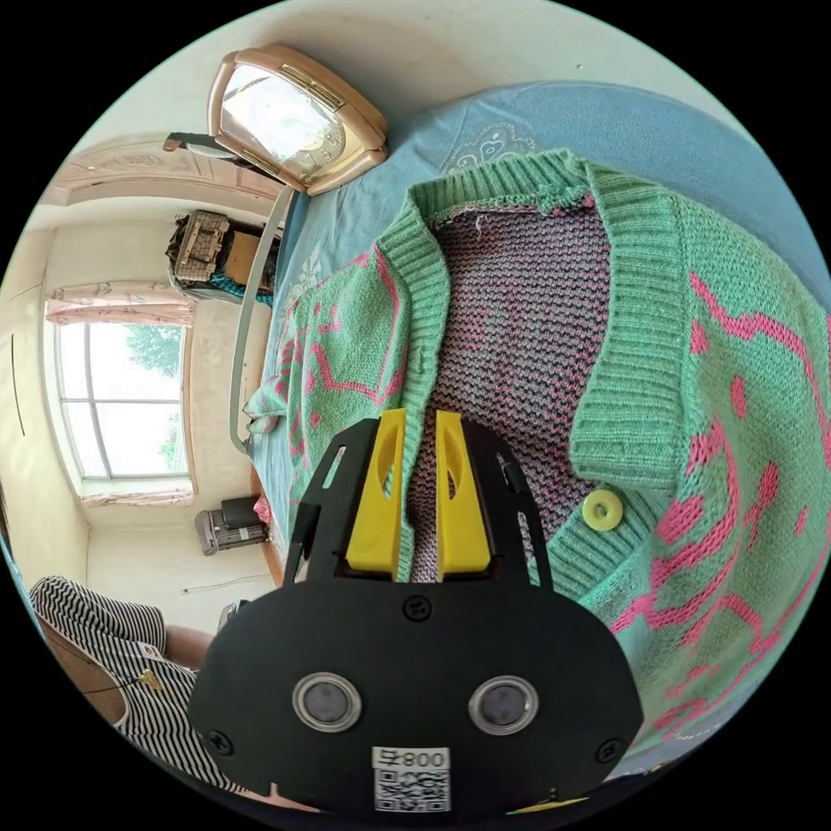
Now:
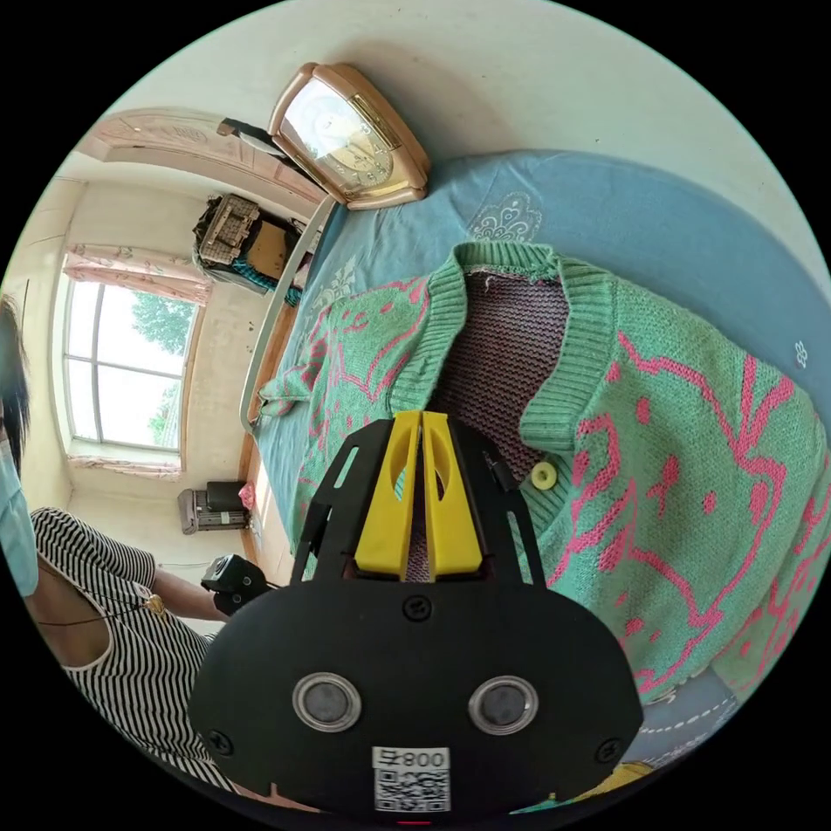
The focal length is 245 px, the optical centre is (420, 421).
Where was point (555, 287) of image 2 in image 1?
[580, 216]
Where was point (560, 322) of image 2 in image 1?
[600, 266]
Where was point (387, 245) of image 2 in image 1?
[350, 220]
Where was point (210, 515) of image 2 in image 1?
[229, 533]
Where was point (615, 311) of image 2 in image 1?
[683, 241]
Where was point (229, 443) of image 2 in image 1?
[236, 460]
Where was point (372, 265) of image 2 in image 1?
[336, 247]
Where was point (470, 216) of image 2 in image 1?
[442, 161]
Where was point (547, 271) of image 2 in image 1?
[565, 193]
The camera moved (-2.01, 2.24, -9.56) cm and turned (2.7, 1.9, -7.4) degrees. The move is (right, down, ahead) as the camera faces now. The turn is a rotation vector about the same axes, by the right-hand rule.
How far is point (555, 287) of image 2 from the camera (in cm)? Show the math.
Same point in image 1: (580, 216)
Lens distortion: too large to triangulate
Estimated depth ≈ 22.2 cm
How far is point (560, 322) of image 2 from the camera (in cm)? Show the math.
Same point in image 1: (600, 266)
Lens distortion: too large to triangulate
Estimated depth ≈ 22.0 cm
